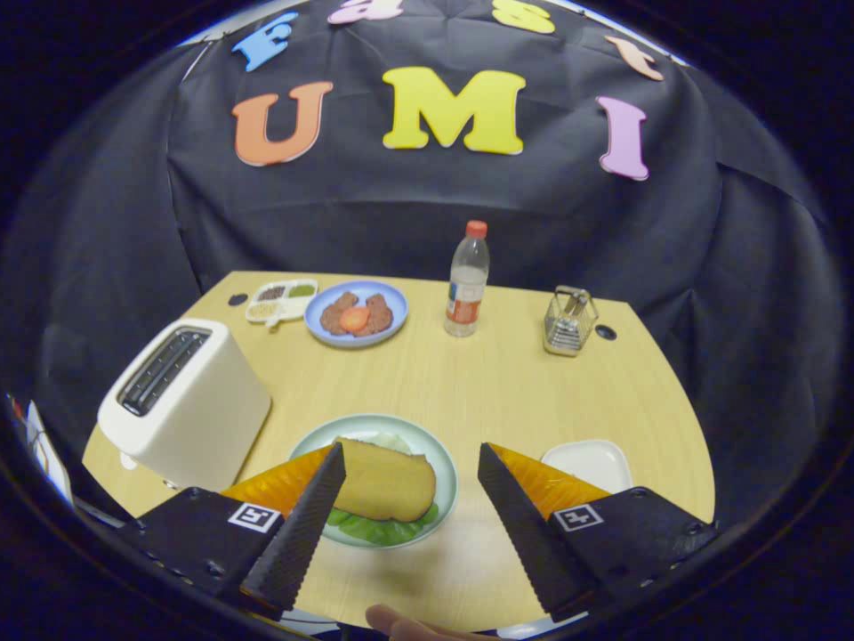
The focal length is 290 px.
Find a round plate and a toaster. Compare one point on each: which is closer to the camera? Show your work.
Round plate: at (363, 288), depth ~ 64.3 cm
Toaster: at (185, 403), depth ~ 20.6 cm
Compare the depths: 20.6 < 64.3
Answer: toaster
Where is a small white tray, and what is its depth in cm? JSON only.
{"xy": [592, 459], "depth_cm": 30.6}
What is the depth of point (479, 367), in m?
0.483
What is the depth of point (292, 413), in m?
0.380
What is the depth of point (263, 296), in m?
0.617
